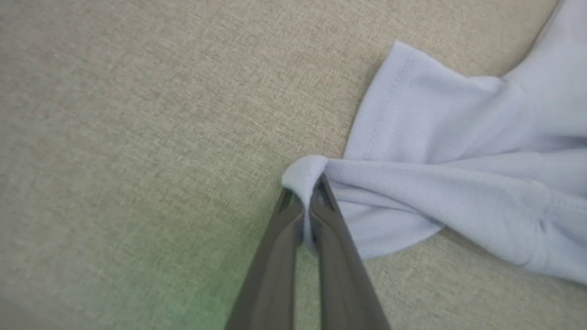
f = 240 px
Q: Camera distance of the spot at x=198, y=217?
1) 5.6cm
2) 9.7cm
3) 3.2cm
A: 2
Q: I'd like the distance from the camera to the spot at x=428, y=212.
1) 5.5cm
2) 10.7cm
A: 2
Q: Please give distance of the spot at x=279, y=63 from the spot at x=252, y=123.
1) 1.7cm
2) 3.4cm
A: 2
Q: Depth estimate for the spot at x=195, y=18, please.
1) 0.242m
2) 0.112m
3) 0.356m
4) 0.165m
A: 2
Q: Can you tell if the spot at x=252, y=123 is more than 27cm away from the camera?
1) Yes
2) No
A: 2
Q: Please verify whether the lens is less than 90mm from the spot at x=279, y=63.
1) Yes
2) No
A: 2
